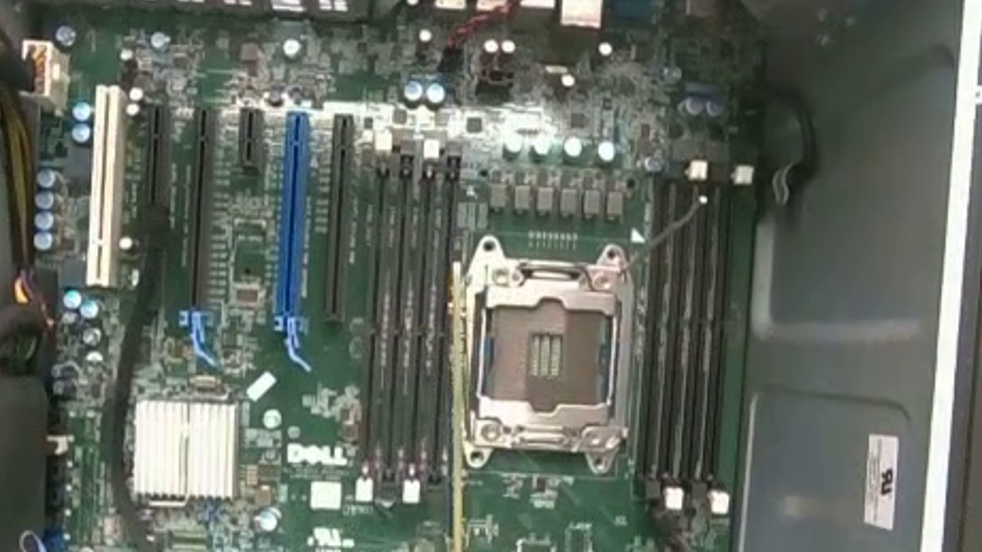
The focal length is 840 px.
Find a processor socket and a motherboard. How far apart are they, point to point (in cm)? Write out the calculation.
Processor socket: pixel (548, 325), depth ≈ 37.6 cm
Motherboard: pixel (454, 188), depth ≈ 37.2 cm
Difference in the image plane ≈ 7.3 cm
Depth difference = 37.6 − 37.2 = 0.4 cm
Straight-line distance = √(difference in the image plane² + depth difference²) = √(7.3² + 0.4²) = 7.3 cm
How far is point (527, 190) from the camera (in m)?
0.370
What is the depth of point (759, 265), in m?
0.378
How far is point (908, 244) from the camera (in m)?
0.269
